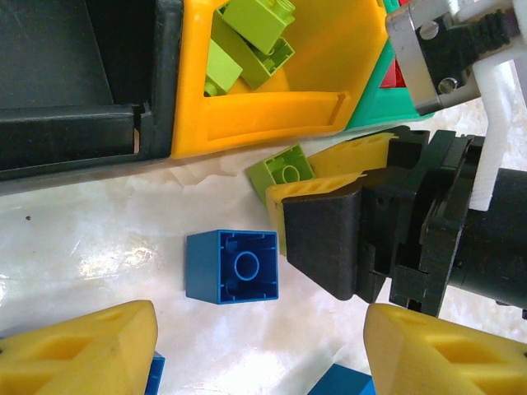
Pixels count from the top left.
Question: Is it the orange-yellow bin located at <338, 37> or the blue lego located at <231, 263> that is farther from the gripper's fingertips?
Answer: The orange-yellow bin

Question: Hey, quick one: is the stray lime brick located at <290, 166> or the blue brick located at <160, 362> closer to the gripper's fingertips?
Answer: The blue brick

